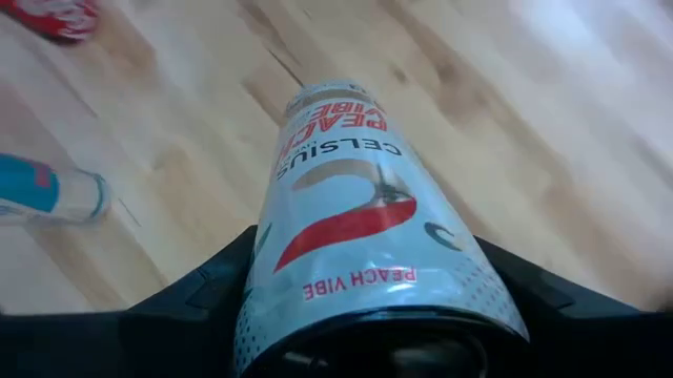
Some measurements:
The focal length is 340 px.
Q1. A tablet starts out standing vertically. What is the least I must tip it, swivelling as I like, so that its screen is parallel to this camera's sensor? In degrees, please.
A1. 84

